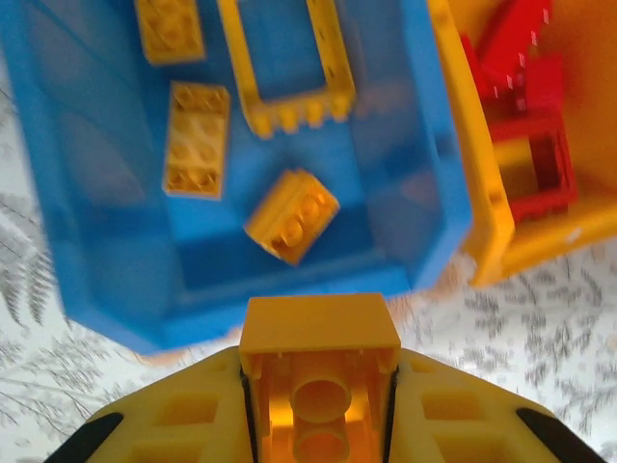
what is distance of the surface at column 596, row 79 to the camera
22.2cm.
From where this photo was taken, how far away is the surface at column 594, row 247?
26.6cm.
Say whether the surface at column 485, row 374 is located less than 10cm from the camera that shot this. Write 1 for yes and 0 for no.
0
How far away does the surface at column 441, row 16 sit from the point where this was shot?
17.3cm.
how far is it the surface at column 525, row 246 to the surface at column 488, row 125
7.5cm.
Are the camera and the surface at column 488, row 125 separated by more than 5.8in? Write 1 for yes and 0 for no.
1
